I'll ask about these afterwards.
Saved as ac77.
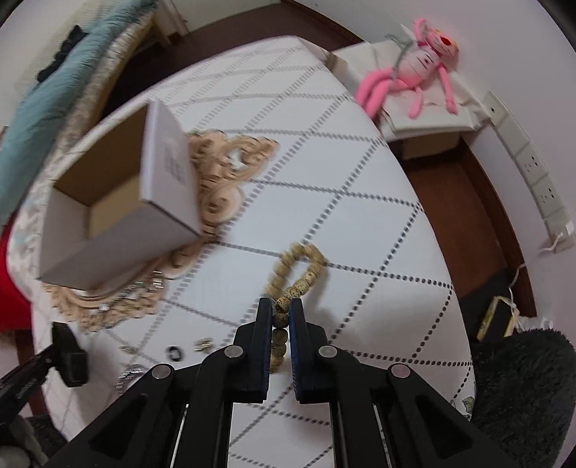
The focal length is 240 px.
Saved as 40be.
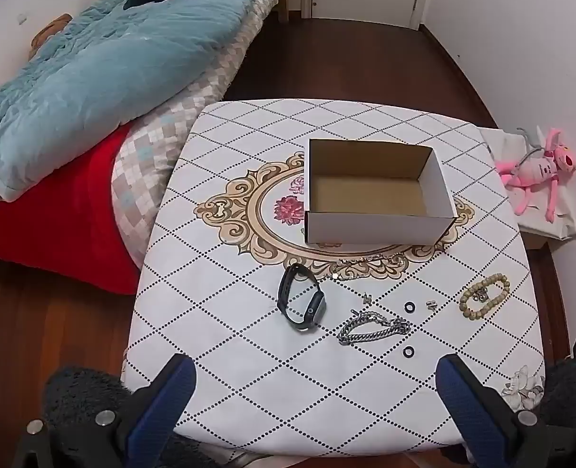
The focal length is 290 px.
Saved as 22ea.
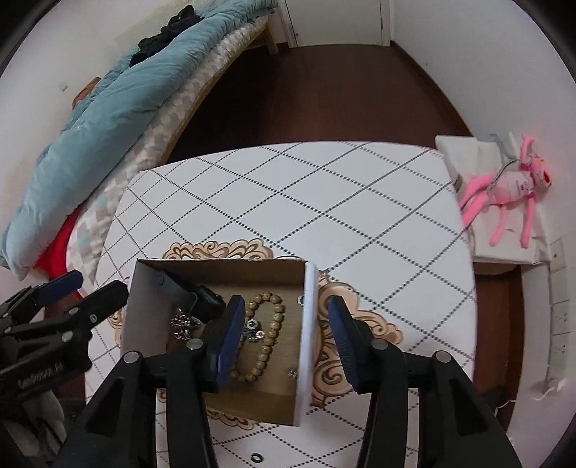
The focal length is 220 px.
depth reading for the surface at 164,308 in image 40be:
336 millimeters
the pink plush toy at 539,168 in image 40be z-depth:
659 millimeters
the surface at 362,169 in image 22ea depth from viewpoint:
255 millimeters
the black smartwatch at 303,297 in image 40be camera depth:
336 millimeters
